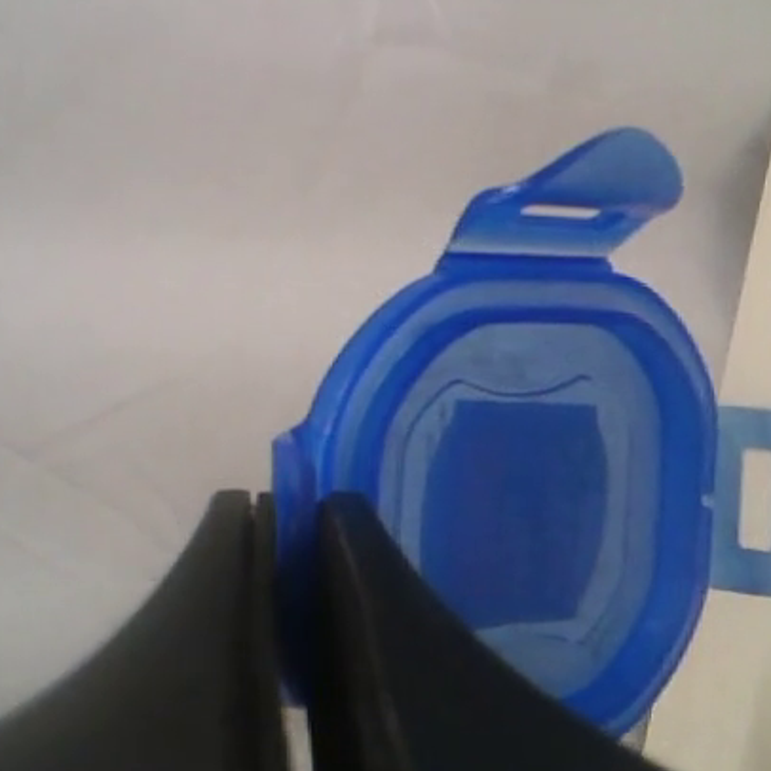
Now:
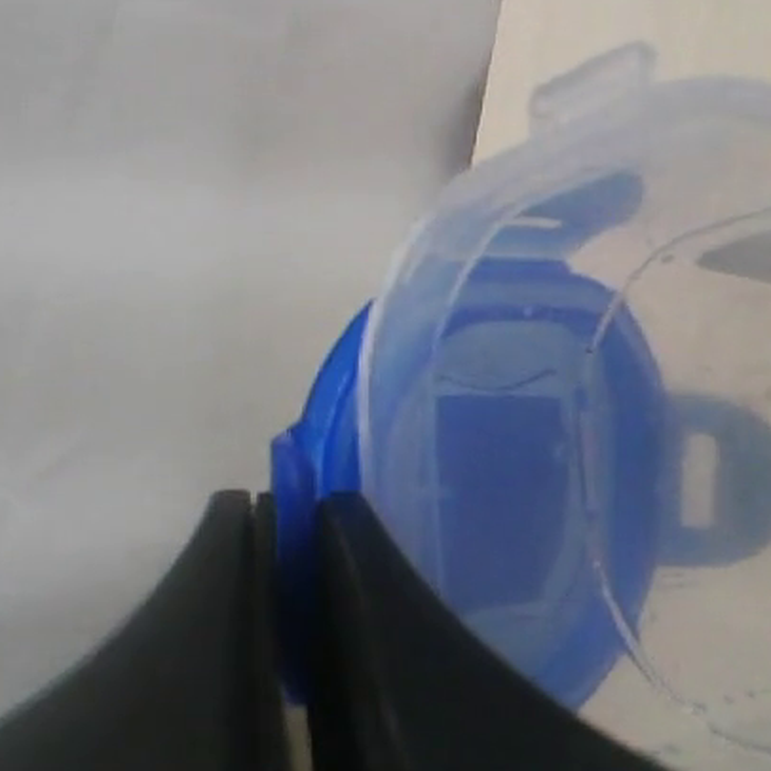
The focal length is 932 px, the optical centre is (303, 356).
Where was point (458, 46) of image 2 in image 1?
[744, 91]
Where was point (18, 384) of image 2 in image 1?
[245, 463]
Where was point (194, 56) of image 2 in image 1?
[446, 109]
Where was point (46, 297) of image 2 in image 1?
[278, 370]
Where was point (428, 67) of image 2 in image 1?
[708, 115]
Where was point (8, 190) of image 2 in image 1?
[245, 257]
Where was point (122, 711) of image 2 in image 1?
on the gripper
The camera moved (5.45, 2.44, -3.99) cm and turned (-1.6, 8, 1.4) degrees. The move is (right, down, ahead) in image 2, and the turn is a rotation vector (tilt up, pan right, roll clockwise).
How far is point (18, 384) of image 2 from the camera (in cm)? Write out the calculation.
In image 1: (245, 463)
Lens distortion: small
Without the rotation = (245, 463) rotated by (1.6, -8, -1.4) degrees = (115, 441)
Parallax in x = 115 - 18 = 97 px
Pixels from centre = 115 - 303 = -188 px
Depth = (focal length * move right - pixels from centre * move ahead) / parallax = (932 * 5.45 - (-188) * (-3.99)) / 97 = (5079.4 - 750.12) / 97 = 4329.28 / 97 = 44.6 cm
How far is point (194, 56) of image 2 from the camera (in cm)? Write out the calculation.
In image 1: (446, 109)
Lens distortion: small
Without the rotation = (446, 109) rotated by (1.6, -8, -1.4) degrees = (309, 82)
Parallax in x = 309 - 194 = 115 px
Pixels from centre = 309 - 303 = 6 px
Depth = (focal length * move right - pixels from centre * move ahead) / parallax = (932 * 5.45 - 6 * (-3.99)) / 115 = (5079.4 - (-23.94)) / 115 = 5103.34 / 115 = 44.4 cm
